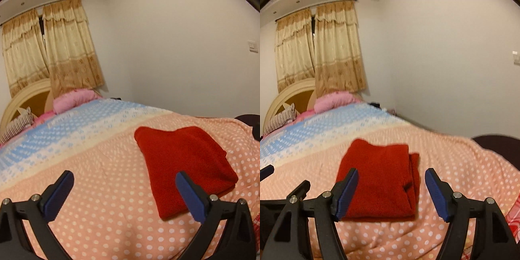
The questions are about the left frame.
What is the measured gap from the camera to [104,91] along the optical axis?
2.024 metres

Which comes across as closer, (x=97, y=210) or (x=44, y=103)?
(x=97, y=210)

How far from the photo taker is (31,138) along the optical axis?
0.773m

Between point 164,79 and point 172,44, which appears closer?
point 172,44

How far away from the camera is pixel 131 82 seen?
210.4 cm

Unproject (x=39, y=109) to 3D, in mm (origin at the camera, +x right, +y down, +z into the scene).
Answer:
(-1347, -323, 1448)

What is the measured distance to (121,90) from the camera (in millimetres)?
2184

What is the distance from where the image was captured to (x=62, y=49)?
1.358m

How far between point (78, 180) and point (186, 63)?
4.563ft

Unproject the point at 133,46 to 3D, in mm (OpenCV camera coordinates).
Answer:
(78, -1294, 1556)

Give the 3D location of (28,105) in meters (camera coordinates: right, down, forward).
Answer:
(-1.490, -0.393, 1.319)

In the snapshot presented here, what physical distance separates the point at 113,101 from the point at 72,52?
120.7cm

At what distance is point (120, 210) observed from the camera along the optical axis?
0.698 feet

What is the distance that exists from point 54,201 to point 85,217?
0.199m

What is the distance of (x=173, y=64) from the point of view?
4.021ft

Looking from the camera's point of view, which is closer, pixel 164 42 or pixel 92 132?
pixel 92 132

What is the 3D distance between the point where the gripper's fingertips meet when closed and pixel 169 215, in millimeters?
143

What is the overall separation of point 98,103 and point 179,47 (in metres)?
1.086

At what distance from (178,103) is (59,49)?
1906 millimetres

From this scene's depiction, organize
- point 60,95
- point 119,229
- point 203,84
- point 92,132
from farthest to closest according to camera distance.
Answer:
point 60,95 > point 203,84 > point 92,132 > point 119,229

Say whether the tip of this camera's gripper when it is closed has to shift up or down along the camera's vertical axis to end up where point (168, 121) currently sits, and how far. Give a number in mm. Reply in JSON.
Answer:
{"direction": "up", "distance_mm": 81}

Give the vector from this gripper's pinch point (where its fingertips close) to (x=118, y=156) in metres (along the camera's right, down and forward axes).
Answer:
(-0.029, 0.045, 0.262)

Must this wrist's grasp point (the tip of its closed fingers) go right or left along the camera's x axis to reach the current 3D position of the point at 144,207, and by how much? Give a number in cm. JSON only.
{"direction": "right", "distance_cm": 3.8}

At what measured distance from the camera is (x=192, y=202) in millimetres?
72

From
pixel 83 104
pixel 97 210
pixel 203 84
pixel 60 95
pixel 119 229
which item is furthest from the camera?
pixel 60 95

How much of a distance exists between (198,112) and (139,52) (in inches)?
46.25

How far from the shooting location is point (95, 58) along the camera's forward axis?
1.710m
